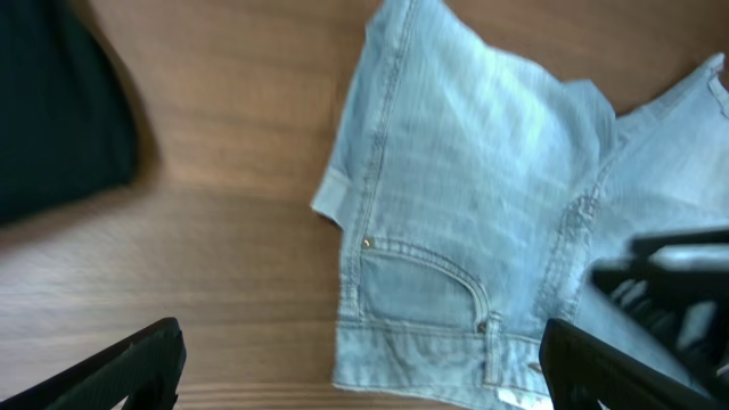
Q: Which of the brass rivet located at column 367, row 242 or pixel column 109, row 311 is the shorter distance from the camera? Reply in plain English.
A: Pixel column 109, row 311, it seems.
Q: How far does the camera sit from the shorts located at column 457, row 171? Roughly is fine. Reply in plain English.
A: It's about 30 cm away.
Q: Work out which of pixel column 106, row 82 and pixel column 483, row 145 is closer to the camera. Reply in plain English.
A: The nearer one is pixel column 106, row 82.
Q: Of the two, pixel column 33, row 331 and pixel column 452, row 104, which one is farther back? Reply in plain English.
A: That would be pixel column 452, row 104.
Q: i need the depth for pixel column 148, row 167
Roughly is fine. Reply in plain English.
A: I'd estimate 23 cm.
